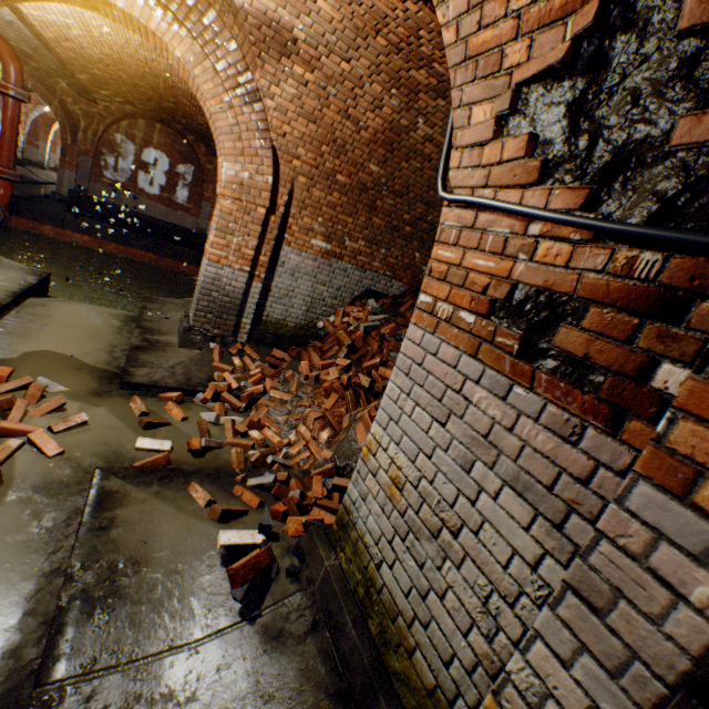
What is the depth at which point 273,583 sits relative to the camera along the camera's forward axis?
2314 mm

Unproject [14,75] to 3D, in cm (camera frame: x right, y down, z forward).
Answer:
(-426, -350, 445)

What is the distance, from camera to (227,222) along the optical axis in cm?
544

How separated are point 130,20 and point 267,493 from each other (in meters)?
5.84

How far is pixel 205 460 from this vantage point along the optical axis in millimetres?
3795

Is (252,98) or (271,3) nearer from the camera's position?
(271,3)

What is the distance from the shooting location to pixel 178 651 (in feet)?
6.49

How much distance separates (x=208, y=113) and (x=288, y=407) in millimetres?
4352

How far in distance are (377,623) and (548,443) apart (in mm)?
1402

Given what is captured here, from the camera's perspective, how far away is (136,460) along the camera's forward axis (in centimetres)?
345

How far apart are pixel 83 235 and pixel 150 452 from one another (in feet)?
51.4

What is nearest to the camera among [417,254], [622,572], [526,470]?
[622,572]

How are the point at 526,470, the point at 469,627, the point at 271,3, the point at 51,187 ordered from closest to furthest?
1. the point at 526,470
2. the point at 469,627
3. the point at 271,3
4. the point at 51,187

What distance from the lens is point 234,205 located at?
539 cm

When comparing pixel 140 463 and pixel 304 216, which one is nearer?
pixel 140 463

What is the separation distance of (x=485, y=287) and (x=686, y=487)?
104 centimetres

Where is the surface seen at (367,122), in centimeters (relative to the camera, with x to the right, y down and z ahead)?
(18, -333, 509)

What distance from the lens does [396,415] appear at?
2.05 meters

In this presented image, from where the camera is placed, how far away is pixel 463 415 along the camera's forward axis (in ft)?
5.35

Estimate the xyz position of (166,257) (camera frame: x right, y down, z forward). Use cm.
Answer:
(-863, -446, 1630)

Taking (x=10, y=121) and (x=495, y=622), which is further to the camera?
(x=10, y=121)

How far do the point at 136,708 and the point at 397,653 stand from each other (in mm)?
1301

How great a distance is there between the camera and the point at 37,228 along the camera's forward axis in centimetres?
1410
